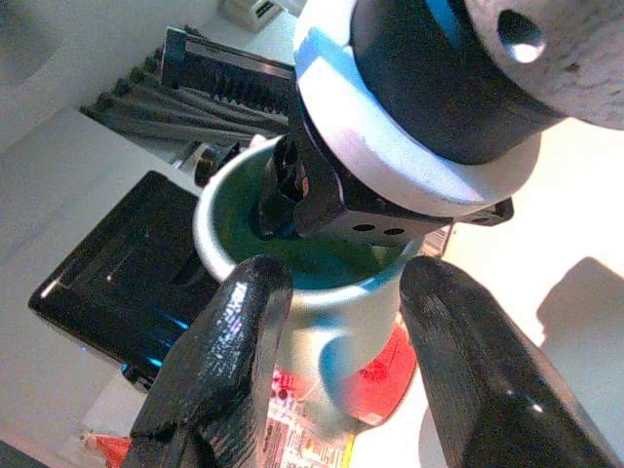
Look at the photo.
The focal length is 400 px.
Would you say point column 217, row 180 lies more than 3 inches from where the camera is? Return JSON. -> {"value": true}
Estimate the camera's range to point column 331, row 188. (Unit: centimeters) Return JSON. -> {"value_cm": 9.5}
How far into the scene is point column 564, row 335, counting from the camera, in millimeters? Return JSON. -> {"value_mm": 225}
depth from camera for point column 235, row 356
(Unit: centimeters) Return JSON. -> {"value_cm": 6.2}
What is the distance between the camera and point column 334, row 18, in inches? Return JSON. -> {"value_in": 3.4}
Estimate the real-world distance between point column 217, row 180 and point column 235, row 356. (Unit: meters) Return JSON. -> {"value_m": 0.119}
